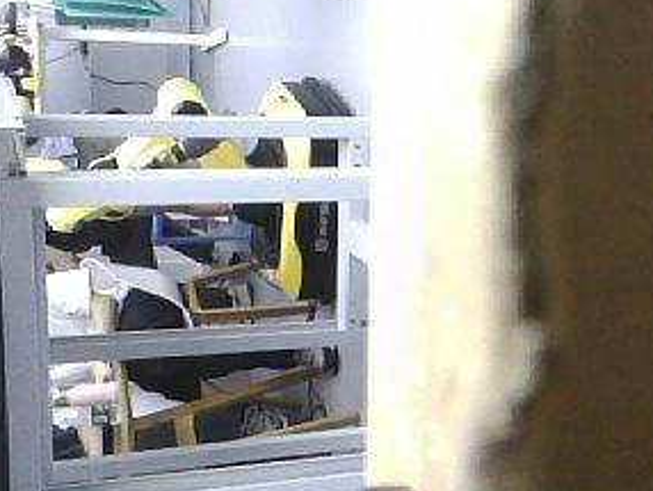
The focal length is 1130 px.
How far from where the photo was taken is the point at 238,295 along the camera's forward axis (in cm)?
374.3

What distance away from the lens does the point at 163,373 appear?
3.631m

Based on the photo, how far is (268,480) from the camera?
2089 mm

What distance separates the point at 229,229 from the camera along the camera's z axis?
3674mm
